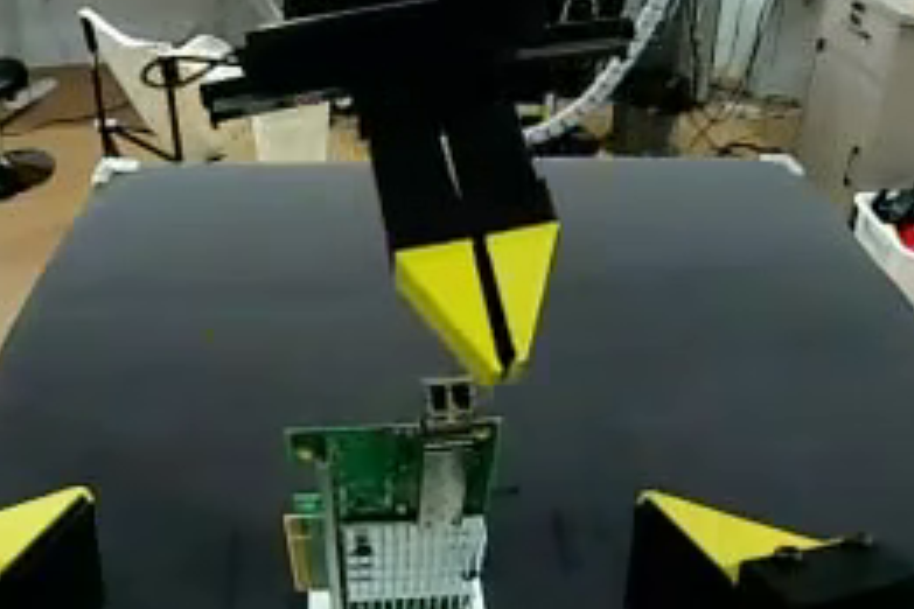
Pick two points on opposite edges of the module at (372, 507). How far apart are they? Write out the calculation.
Real span ~ 6.5 cm
Edge pixels: (292, 507), (485, 507)
Span in the image = 485 - 292 = 193 px
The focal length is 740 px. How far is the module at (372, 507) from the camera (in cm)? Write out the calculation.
Distance from the camera = focal length * real span / span in the image = 740 * 6.5 / 193 = 24.9 cm
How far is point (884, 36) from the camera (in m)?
1.497
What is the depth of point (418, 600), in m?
0.263
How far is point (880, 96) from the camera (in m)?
1.543
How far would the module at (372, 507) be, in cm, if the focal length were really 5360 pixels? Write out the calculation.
Distance from the camera = focal length * real span / span in the image = 5360 * 6.5 / 193 = 180.5 cm
